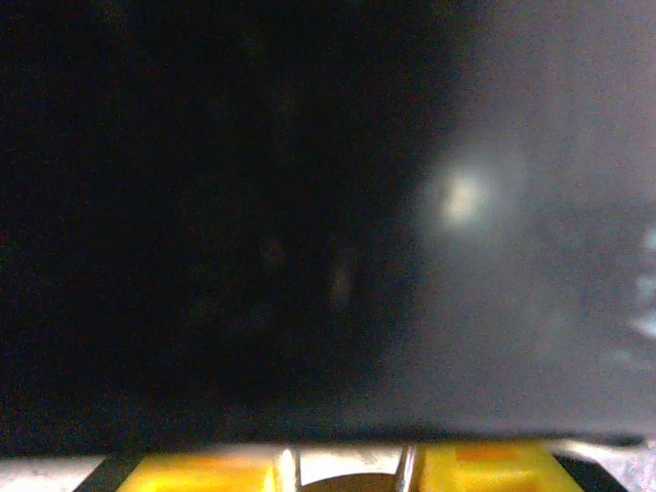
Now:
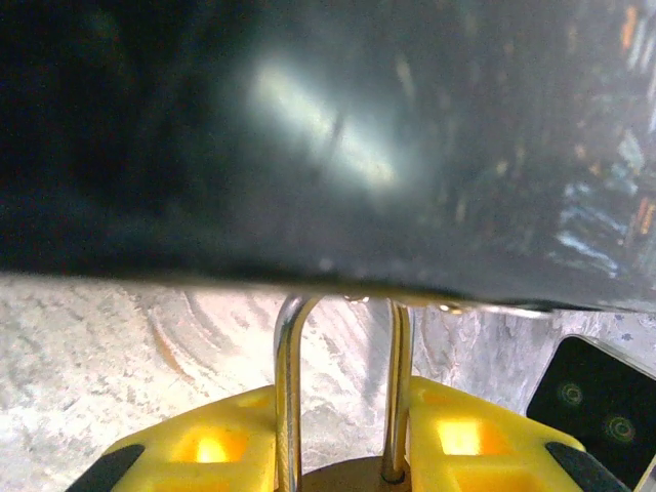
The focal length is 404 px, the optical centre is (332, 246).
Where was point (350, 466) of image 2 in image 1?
on the gripper
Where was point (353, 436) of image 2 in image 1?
out of view
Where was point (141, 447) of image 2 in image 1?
on the gripper
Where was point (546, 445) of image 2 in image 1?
on the gripper
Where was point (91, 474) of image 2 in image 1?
on the gripper
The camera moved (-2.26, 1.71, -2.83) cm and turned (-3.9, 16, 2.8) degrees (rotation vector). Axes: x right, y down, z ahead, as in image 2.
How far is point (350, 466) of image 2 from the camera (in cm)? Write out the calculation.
In image 1: it moves with the camera, so can't triangulate
Estimated depth ≈ 7.7 cm
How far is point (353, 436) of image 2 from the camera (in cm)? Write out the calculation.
In image 1: out of view, so can't triangulate
Estimated depth ≈ 18.4 cm
